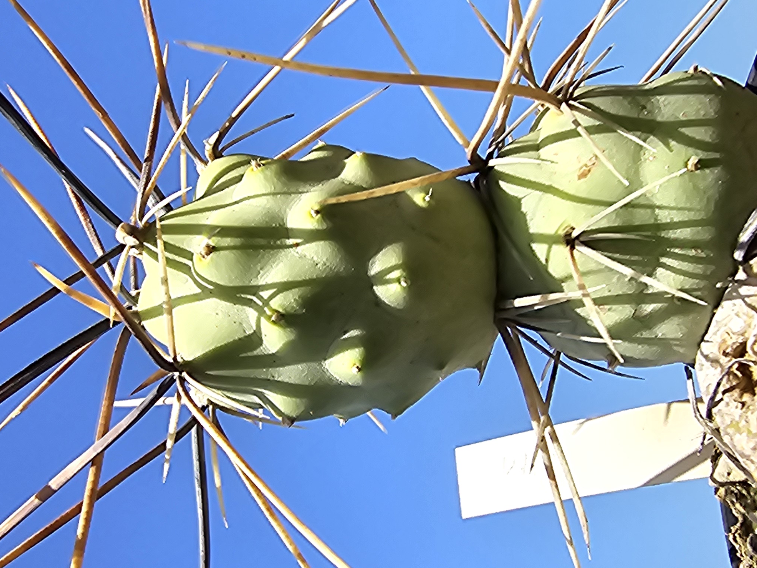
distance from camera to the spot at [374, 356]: 13 cm
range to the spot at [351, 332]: 13 cm
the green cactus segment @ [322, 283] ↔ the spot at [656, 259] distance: 4 cm
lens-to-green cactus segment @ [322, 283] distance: 13 cm
